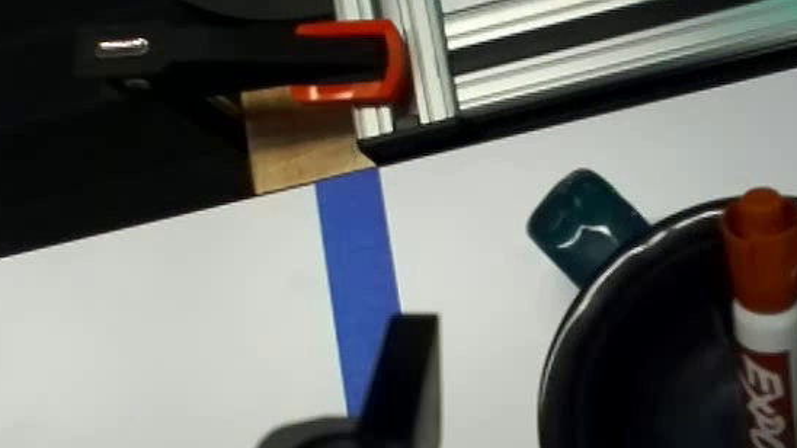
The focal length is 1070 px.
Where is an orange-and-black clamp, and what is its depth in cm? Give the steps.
Location: (335, 60)
Edge pixels: (76, 63), (406, 63)
Size in the image = 406 - 76 = 330 px
True size: about 10.8 cm
Depth = focal length * true size / size in the image = 1070 * 10.8 / 330 = 35.0 cm
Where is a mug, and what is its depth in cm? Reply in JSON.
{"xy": [639, 387], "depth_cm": 29.7}
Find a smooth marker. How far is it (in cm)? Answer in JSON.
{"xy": [762, 220], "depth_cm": 23.2}
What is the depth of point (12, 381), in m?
0.377
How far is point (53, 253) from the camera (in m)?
0.384
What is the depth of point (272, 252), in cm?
36.9
